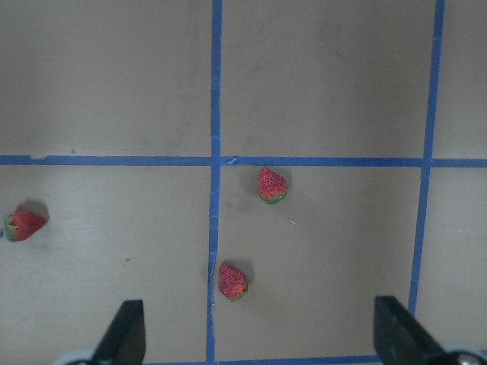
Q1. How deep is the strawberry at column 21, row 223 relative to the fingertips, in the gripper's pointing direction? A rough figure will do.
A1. About 206 millimetres, forward only.

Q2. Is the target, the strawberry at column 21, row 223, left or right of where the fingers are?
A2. For the strawberry at column 21, row 223, it's left.

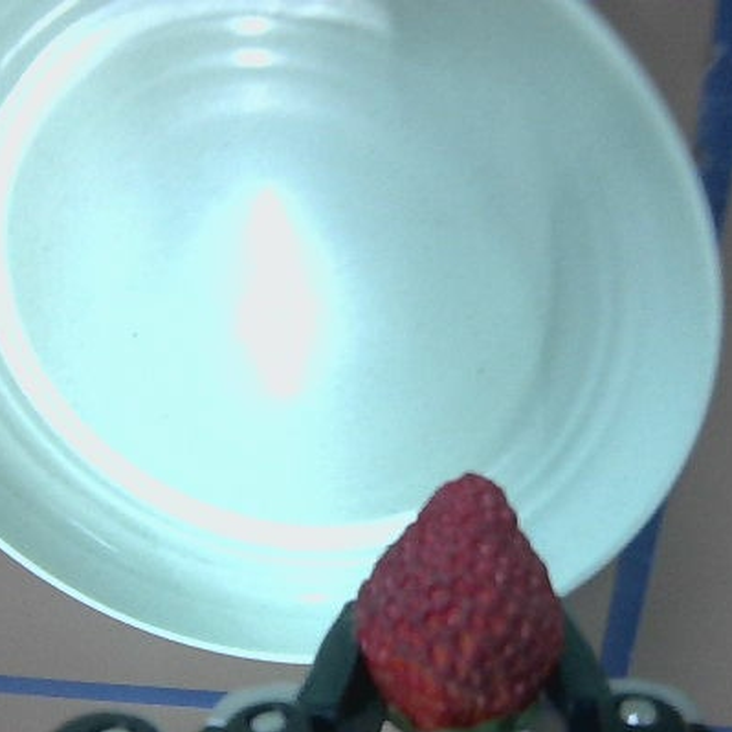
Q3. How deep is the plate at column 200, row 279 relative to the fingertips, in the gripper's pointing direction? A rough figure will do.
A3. About 65 millimetres, forward only.

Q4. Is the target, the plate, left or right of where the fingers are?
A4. For the plate, it's left.

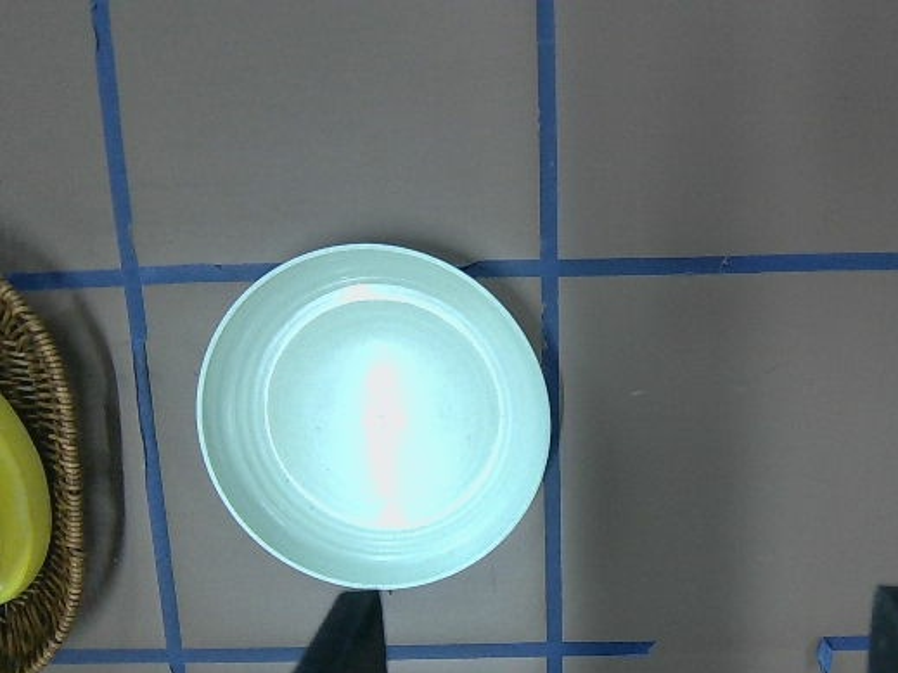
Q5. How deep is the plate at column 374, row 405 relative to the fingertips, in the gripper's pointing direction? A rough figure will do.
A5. About 310 millimetres, forward only.

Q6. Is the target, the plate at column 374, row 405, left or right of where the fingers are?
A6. For the plate at column 374, row 405, it's left.

